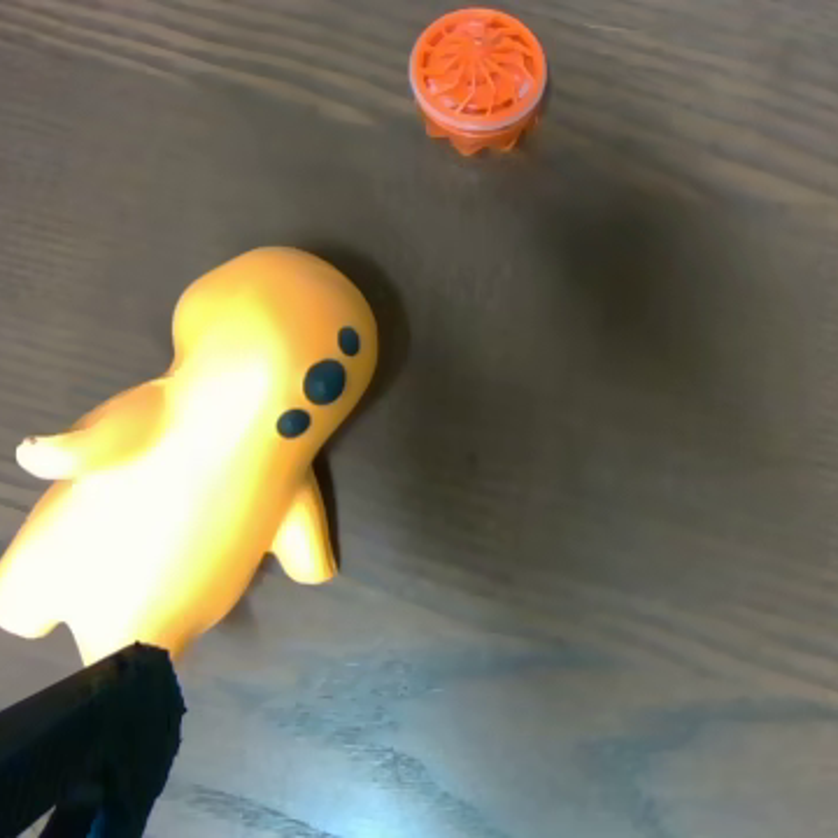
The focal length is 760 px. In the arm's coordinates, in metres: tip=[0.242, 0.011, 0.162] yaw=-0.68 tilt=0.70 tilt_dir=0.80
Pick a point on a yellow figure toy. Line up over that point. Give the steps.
Yellow figure toy: at (180, 496)
Spot straight below the gripper: (484, 633)
Offset right in the picture ≈ -0.086 m
Offset up in the picture ≈ 0.038 m
Picture right, in the arm's axes = (cos(yaw), sin(yaw)) = (cos(-0.68), sin(-0.68)) = (0.778, -0.629)
Picture up, in the arm's axes = (-sin(yaw), cos(yaw)) = (0.629, 0.778)
Move = offset right × picture right + offset up × picture up = -0.086 × (0.778, -0.629) + 0.038 × (0.629, 0.778) = (-0.043, 0.084) m
New position = tip + move = (0.242, 0.011) + (-0.043, 0.084) = (0.199, 0.095) m
Length of the move = √((-0.043)² + 0.084²) = 0.094 m
Lined up already (within 0.02 m)? 0.094 ≥ 0.02, so no
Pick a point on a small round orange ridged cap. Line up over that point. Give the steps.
Small round orange ridged cap: at (476, 57)
Spot straight below the gripper: (484, 633)
Offset right in the picture ≈ -0.007 m
Offset up in the picture ≈ 0.209 m
Picture right, in the arm's axes = (cos(yaw), sin(yaw)) = (cos(-0.68), sin(-0.68)) = (0.778, -0.629)
Picture up, in the arm's axes = (-sin(yaw), cos(yaw)) = (0.629, 0.778)
Move = offset right × picture right + offset up × picture up = -0.007 × (0.778, -0.629) + 0.209 × (0.629, 0.778) = (0.126, 0.167) m
New position = tip + move = (0.242, 0.011) + (0.126, 0.167) = (0.368, 0.178) m
Length of the move = √(0.126² + 0.167²) = 0.209 m
Lined up already (within 0.02 m)? 0.209 ≥ 0.02, so no
